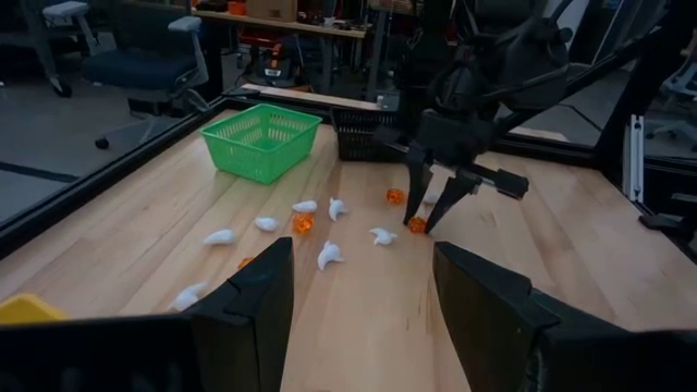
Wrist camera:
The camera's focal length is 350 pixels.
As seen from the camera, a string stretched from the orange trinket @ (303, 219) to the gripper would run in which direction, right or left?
right
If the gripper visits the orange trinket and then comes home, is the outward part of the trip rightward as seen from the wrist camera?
no
